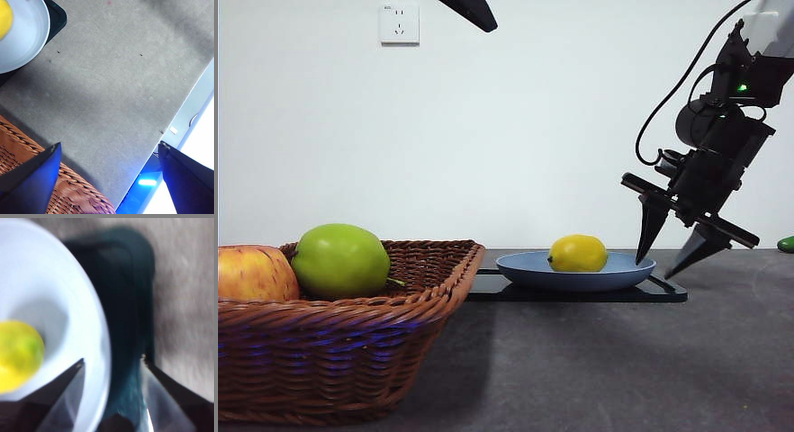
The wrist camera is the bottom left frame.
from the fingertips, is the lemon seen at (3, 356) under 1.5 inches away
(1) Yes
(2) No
(2)
